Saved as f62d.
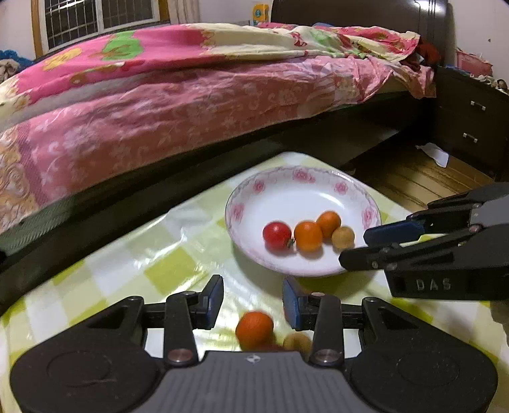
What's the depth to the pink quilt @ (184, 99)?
approximately 29.8cm
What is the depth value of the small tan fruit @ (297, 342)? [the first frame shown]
approximately 17.8cm
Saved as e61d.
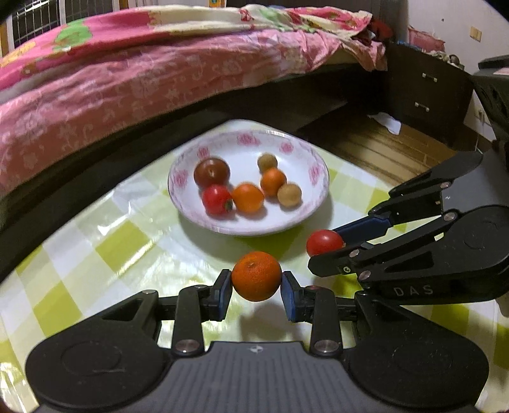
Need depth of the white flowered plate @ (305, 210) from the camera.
approximately 22.8cm
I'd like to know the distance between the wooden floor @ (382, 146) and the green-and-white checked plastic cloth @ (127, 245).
approximately 105.1cm
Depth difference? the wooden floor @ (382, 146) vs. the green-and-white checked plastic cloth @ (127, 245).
approximately 69.2cm
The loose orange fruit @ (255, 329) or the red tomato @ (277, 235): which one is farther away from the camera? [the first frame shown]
the red tomato
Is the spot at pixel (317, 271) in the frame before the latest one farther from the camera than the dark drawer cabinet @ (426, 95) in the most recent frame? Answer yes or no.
no
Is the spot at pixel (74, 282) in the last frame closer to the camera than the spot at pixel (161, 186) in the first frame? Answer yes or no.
yes
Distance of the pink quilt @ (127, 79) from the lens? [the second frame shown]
approximately 23.3cm
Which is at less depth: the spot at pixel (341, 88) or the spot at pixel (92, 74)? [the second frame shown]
the spot at pixel (92, 74)
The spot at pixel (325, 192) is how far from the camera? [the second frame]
approximately 23.4cm
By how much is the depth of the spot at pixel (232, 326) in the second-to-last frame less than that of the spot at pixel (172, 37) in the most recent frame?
6.0cm
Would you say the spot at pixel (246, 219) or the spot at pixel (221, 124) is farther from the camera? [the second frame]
the spot at pixel (221, 124)
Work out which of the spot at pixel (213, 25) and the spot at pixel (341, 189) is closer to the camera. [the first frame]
the spot at pixel (341, 189)
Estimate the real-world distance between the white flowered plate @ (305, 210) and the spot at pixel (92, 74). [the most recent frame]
approximately 31.0cm
